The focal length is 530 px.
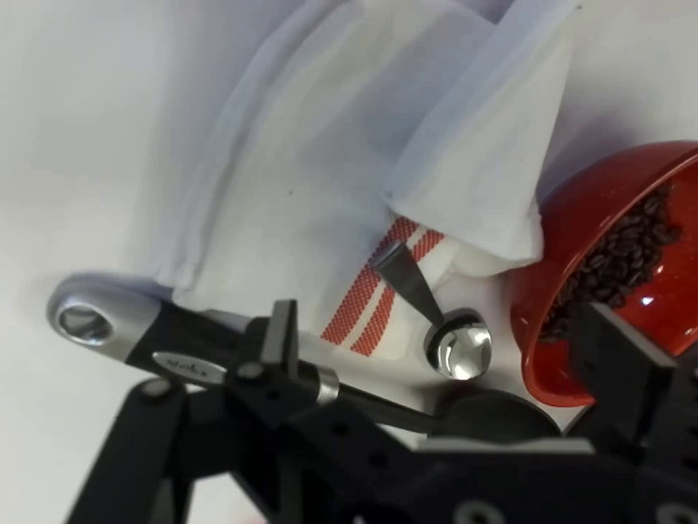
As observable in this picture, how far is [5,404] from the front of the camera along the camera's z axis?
21.3 cm

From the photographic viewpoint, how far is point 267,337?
133 mm

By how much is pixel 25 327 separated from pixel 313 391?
119 millimetres

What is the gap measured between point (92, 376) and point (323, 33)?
0.167 metres

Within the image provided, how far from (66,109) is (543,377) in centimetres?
26.7

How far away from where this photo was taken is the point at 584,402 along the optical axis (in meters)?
0.314

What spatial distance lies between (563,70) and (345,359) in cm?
17.6

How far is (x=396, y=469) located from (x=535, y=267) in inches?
7.40

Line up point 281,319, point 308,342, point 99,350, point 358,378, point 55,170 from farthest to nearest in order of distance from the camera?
point 358,378, point 308,342, point 99,350, point 55,170, point 281,319

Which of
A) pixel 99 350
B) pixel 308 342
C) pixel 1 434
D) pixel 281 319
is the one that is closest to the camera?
pixel 281 319

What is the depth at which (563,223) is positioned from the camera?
0.245 m

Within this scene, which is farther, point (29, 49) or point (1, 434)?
point (1, 434)

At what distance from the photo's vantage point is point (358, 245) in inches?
8.66

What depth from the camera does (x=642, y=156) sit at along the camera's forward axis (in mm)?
242

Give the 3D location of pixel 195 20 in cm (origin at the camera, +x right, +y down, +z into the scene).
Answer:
(-4.8, -7.6, 16.6)

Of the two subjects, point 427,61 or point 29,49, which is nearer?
point 29,49

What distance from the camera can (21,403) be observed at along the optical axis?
215mm

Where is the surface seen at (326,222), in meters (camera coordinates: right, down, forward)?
(-0.009, -0.016, 0.214)

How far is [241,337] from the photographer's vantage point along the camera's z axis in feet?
0.715

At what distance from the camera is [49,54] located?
153mm

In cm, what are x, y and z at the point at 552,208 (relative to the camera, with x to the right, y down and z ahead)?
(9.7, -2.6, 25.9)

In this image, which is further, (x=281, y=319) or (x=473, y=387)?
(x=473, y=387)

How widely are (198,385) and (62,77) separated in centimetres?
12.4
